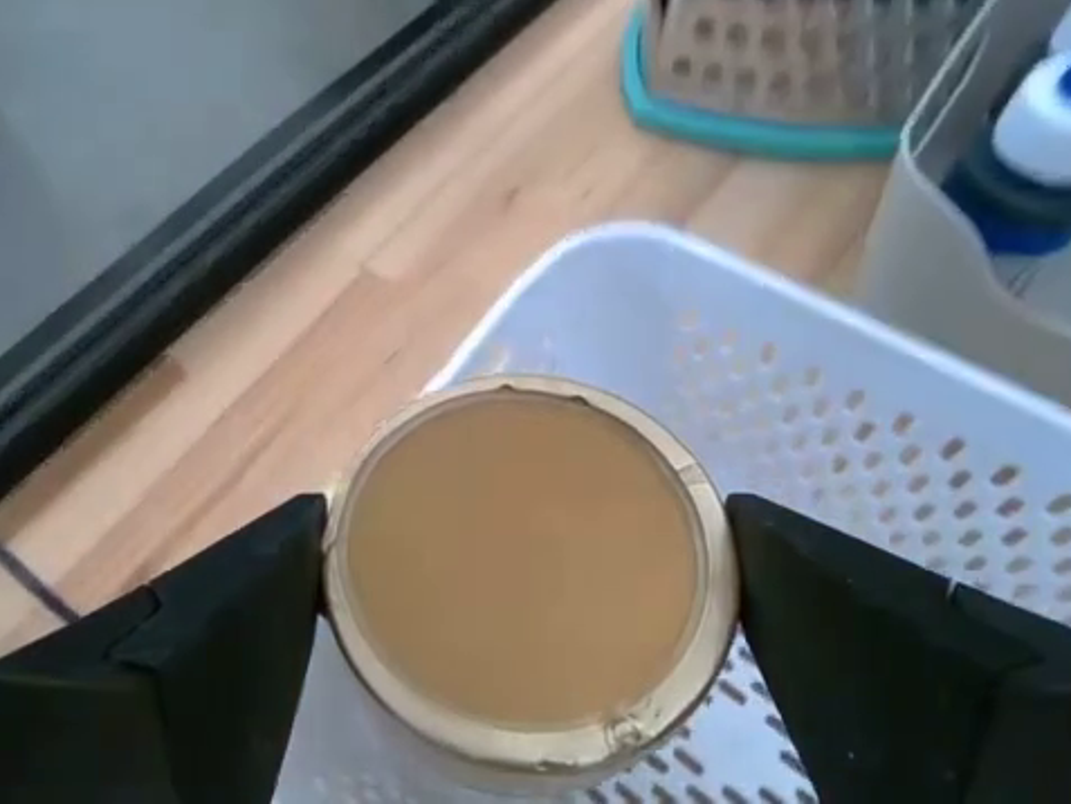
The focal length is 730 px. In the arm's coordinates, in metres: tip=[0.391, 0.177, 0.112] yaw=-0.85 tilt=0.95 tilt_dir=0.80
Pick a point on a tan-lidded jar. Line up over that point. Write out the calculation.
Tan-lidded jar: pixel (531, 569)
Spot straight below the gripper: (531, 533)
Gap right in the image ≈ 0.000 m
Gap up in the image ≈ -0.009 m
Image right, in the arm's axes = (cos(yaw), sin(yaw)) = (cos(-0.85), sin(-0.85)) = (0.660, -0.751)
Image up, in the arm's axes = (-sin(yaw), cos(yaw)) = (0.751, 0.660)
Move = gap right × image right + gap up × image up = 0.000 × (0.660, -0.751) + (-0.009) × (0.751, 0.660) = (-0.007, -0.006) m
Goal = tip + move = (0.391, 0.177) + (-0.007, -0.006) = (0.384, 0.171) m
Length of the move = √((-0.007)² + (-0.006)²) = 0.009 m
Lined up before moving (within 0.02 m)? 0.009 < 0.02, so yes
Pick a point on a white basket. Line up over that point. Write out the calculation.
White basket: pixel (834, 418)
Spot straight below the gripper: (531, 533)
Gap right in the image ≈ 0.073 m
Gap up in the image ≈ 0.050 m
Image right, in the arm's axes = (cos(yaw), sin(yaw)) = (cos(-0.85), sin(-0.85)) = (0.660, -0.751)
Image up, in the arm's axes = (-sin(yaw), cos(yaw)) = (0.751, 0.660)
Move = gap right × image right + gap up × image up = 0.073 × (0.660, -0.751) + 0.050 × (0.751, 0.660) = (0.086, -0.022) m
Goal = tip + move = (0.391, 0.177) + (0.086, -0.022) = (0.477, 0.155) m
Length of the move = √(0.086² + (-0.022)²) = 0.089 m
Lined up before moving (within 0.02 m)? 0.089 ≥ 0.02, so no
